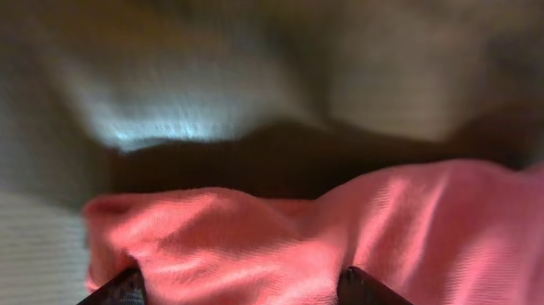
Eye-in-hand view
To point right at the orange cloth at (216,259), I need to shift 0.007 m left and 0.010 m up.
